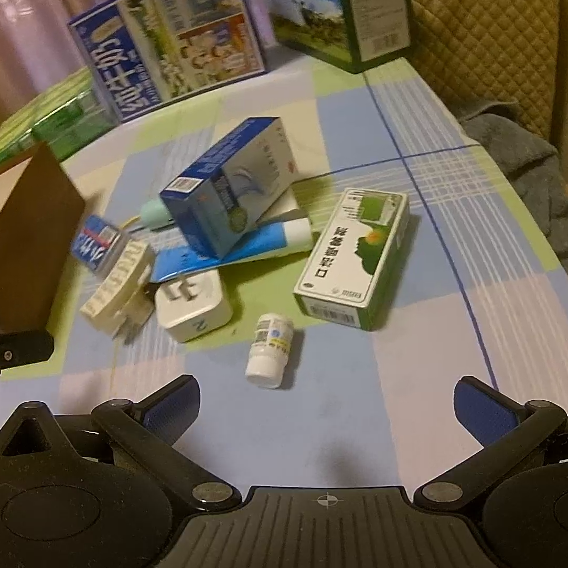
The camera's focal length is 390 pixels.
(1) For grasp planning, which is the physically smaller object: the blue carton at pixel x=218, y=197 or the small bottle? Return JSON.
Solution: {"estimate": "small bottle"}
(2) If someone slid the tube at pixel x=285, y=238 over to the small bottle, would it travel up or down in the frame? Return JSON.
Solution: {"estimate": "down"}
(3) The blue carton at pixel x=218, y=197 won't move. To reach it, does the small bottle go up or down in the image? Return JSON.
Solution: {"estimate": "up"}
